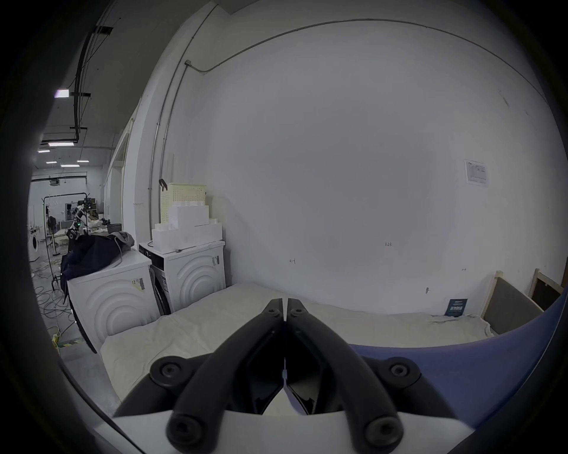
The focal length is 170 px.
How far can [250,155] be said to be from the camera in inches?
51.14

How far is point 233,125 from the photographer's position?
1.360 metres

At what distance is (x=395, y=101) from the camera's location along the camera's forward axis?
74.4 centimetres

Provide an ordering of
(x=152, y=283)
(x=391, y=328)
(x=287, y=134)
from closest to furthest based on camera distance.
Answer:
(x=391, y=328) → (x=152, y=283) → (x=287, y=134)

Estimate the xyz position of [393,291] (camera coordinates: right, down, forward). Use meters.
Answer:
(0.704, 0.413, 0.887)

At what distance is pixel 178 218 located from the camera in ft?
3.302

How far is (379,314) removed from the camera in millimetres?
908

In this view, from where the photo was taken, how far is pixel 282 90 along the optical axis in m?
1.099

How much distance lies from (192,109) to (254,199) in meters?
1.693

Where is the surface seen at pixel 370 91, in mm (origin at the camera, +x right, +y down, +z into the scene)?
(596, -946, 804)

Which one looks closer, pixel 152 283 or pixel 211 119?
pixel 152 283

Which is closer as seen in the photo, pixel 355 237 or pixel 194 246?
pixel 355 237

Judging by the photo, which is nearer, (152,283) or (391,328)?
(391,328)

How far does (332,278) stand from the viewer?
1.077 metres

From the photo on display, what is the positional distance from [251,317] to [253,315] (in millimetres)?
22

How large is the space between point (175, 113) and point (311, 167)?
185.3 cm

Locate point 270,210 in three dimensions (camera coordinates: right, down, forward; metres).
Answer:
(-0.109, -0.128, 1.258)

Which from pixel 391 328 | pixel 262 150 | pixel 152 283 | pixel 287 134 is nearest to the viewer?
pixel 391 328

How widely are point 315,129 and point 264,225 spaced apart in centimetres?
81.6

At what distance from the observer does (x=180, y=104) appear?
4.815 ft

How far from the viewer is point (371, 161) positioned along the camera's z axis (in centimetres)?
89.9

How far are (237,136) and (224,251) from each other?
3.577ft

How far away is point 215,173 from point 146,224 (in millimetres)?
948
